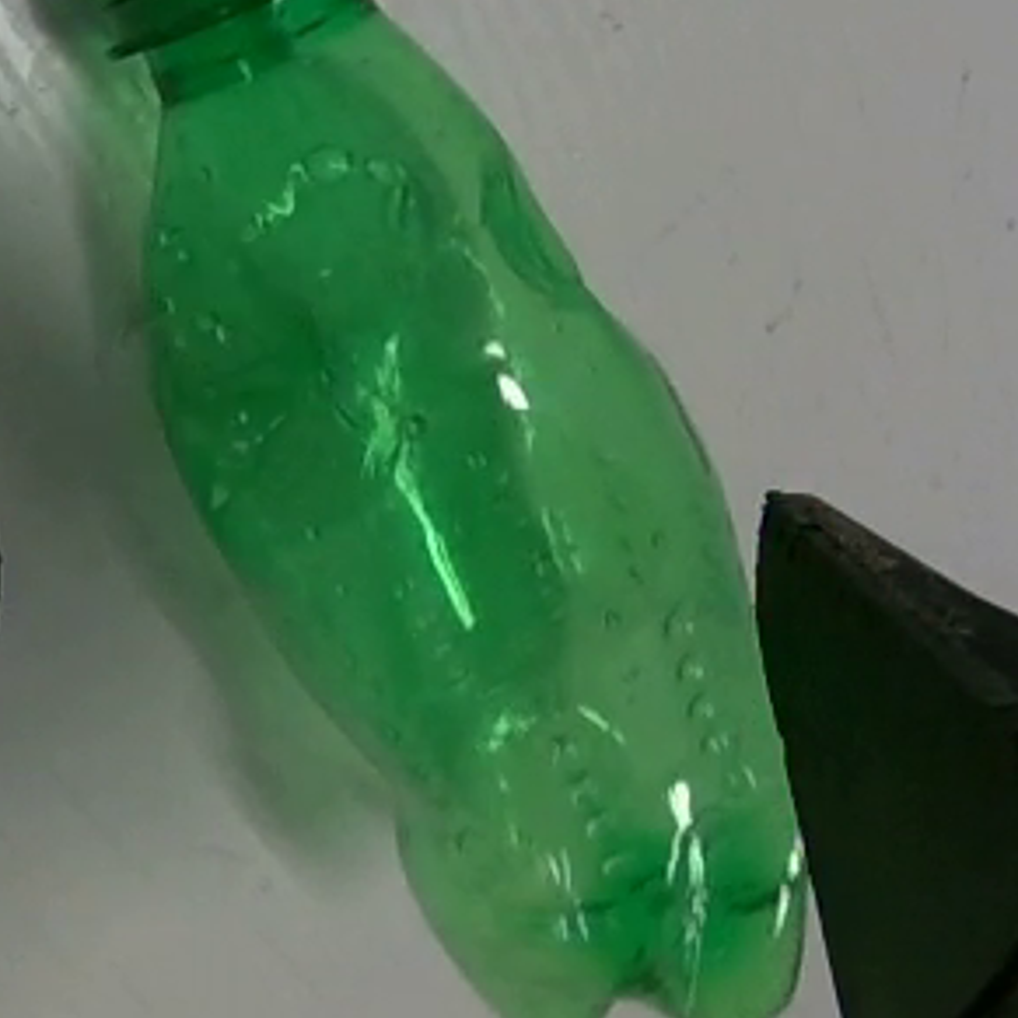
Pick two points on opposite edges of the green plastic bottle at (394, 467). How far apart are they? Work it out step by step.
Real span ~ 5.4 cm
Edges: (230, 560), (629, 335)
Apparent span = sqrt((629 - 230)**2 + (560 - 335)**2) = 458 px
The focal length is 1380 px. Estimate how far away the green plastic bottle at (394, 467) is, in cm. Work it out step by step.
Distance = focal length * real span / apparent span = 1380 * 5.4 / 458 = 16.3 cm
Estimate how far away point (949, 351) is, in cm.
27.4
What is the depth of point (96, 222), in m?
0.17
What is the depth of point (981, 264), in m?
0.27
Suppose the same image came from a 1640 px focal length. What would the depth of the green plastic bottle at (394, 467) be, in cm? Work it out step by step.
Distance = focal length * real span / apparent span = 1640 * 5.4 / 458 = 19.3 cm
